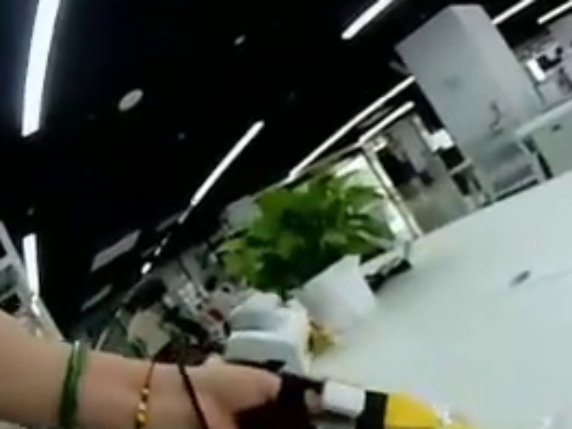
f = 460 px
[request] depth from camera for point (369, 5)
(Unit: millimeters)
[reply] 4176 millimeters
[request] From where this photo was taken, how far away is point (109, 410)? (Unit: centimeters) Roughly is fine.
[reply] 32 centimeters
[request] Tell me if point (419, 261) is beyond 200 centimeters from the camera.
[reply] no
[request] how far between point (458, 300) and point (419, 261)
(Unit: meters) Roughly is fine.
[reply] 0.46 meters
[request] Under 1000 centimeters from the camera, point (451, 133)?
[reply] yes
